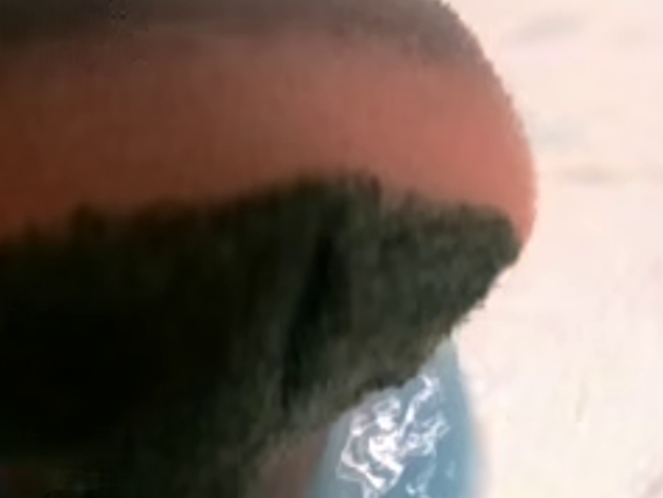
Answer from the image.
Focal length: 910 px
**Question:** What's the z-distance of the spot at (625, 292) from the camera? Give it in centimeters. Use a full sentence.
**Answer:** Relative to the camera, the spot at (625, 292) sits at a depth of 10.9 cm.

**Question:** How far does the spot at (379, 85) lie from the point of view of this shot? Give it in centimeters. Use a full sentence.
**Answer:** From where the picture was taken, the spot at (379, 85) is about 7.7 cm away.

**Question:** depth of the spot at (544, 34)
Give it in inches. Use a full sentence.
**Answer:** The camera sees the spot at (544, 34) at a depth of 3.4 in.

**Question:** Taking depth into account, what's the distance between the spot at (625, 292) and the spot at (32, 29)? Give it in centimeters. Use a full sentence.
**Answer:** distance from the spot at (625, 292) to the spot at (32, 29) is roughly 7.3 cm

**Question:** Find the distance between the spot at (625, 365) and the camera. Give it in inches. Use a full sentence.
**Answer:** The spot at (625, 365) sits 4.6 in from the camera.

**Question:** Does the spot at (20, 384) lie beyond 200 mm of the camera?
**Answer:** no

